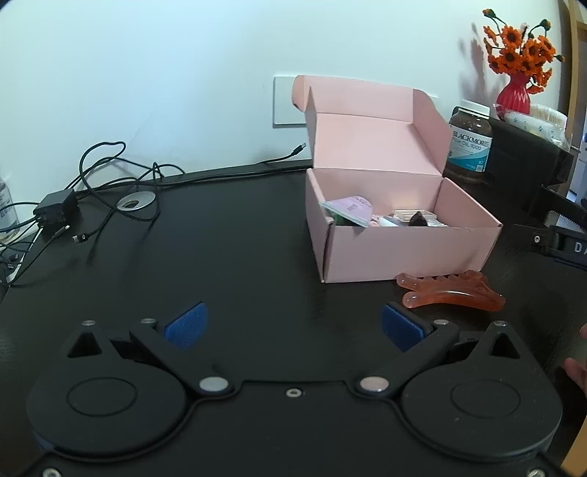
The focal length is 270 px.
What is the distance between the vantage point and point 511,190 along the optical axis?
0.44 m

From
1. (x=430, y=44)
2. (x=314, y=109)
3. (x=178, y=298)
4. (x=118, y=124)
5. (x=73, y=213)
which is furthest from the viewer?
(x=430, y=44)

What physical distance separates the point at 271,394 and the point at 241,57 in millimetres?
476

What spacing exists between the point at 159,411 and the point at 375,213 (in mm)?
308

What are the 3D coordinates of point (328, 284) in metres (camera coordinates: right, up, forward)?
(0.028, -0.037, 0.223)

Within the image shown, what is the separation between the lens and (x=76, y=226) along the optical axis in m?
0.28

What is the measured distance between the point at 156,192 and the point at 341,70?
0.40 metres

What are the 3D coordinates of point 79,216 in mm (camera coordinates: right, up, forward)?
(-303, 33, 301)

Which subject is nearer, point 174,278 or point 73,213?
point 174,278

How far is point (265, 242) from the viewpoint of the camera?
27.1 cm

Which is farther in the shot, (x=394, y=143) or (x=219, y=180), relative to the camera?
(x=219, y=180)

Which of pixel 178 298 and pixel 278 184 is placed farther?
pixel 278 184

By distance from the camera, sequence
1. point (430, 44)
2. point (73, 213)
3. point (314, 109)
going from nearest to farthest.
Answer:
point (314, 109)
point (73, 213)
point (430, 44)

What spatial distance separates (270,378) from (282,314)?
5.3 centimetres

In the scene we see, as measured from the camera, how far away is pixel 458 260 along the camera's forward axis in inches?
8.66

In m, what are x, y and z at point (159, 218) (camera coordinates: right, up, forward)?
(-0.163, 0.026, 0.305)

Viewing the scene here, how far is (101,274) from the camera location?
214 millimetres

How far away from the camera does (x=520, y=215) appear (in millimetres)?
372

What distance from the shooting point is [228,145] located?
0.45 m

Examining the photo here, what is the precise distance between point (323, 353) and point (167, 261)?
16.3 cm

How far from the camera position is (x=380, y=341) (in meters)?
0.18

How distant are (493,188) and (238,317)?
1.882 ft

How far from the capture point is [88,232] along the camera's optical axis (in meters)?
0.27
